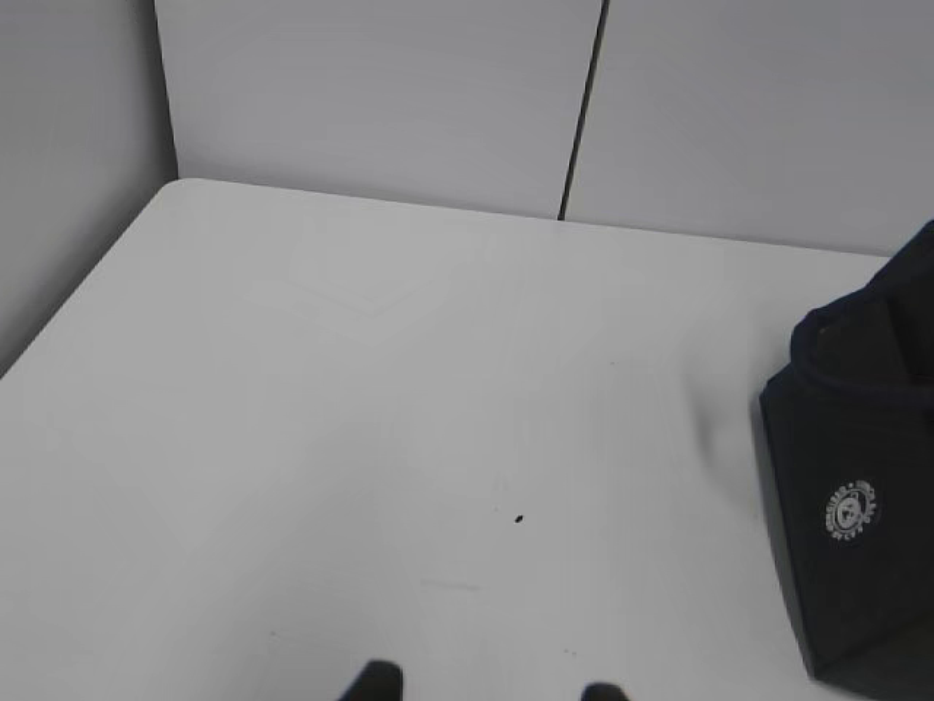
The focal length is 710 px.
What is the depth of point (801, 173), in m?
0.562
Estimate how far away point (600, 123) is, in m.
0.539
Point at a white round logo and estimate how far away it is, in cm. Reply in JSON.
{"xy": [847, 508], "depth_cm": 33.6}
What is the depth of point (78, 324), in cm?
43.2
